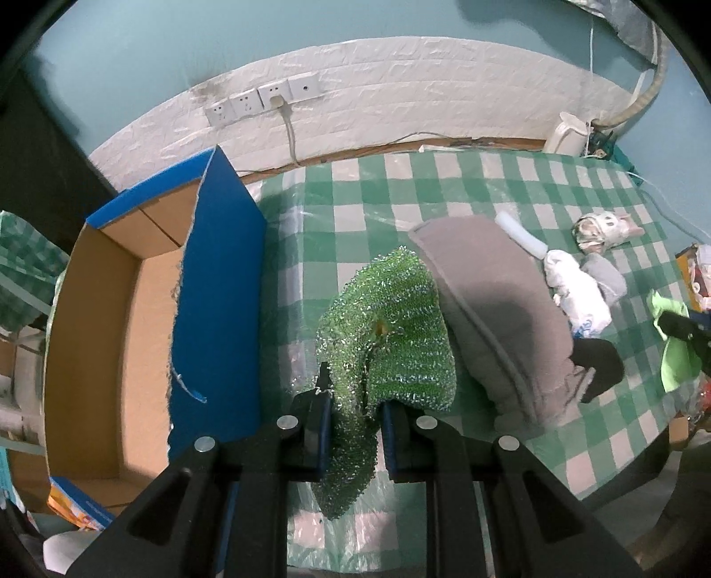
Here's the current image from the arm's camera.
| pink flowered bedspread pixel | No pink flowered bedspread visible. |
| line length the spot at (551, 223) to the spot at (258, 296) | 33.9 cm. |
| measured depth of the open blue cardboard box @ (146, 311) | 26.7 cm. |
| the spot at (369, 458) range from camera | 9.7 cm. |
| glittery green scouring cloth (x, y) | (391, 329) |
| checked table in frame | YES. |
